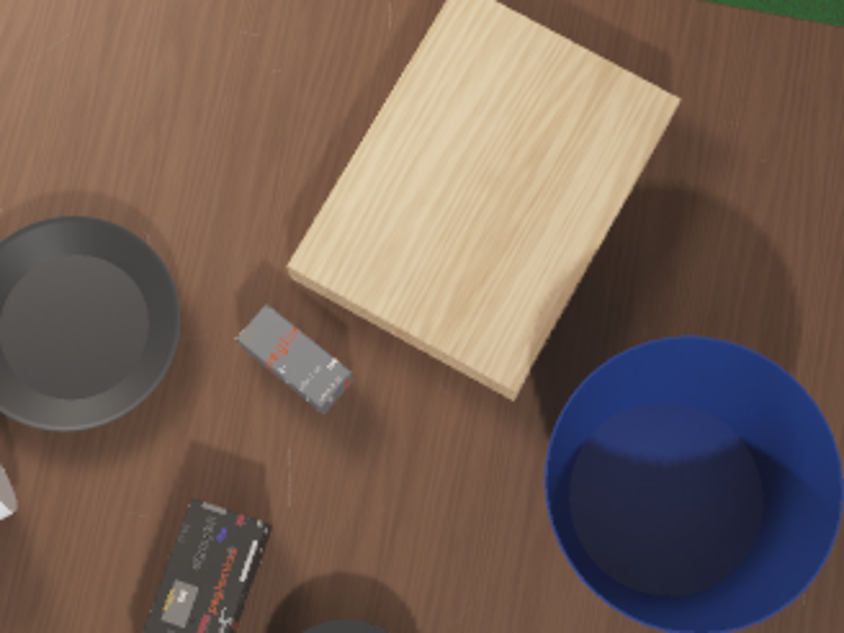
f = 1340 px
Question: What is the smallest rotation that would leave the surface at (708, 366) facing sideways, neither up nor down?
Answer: Approximately 14 degrees.

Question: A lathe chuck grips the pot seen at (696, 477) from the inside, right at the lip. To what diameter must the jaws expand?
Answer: Approximately 6.4 inches.

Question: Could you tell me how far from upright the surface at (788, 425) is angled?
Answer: Approximately 14 degrees.

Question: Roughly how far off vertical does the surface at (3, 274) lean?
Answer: Approximately 61 degrees.

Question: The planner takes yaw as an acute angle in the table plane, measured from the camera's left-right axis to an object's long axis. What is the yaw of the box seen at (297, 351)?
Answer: Approximately 39 degrees.

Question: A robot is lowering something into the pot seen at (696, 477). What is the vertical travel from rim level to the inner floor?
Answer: Approximately 3.3 inches.

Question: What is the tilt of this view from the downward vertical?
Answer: Approximately 13 degrees.

